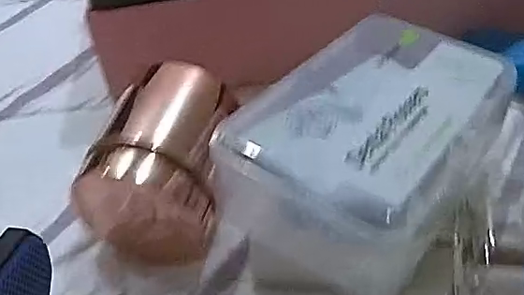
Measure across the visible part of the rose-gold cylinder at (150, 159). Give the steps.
True size ≈ 6.7 cm
Endpoints: (135, 261), (166, 61)
Apparent size = √((166 - 135)² + (261 - 61)²) = 202 px
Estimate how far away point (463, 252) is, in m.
0.17
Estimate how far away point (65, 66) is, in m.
0.26
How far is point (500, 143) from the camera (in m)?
0.21
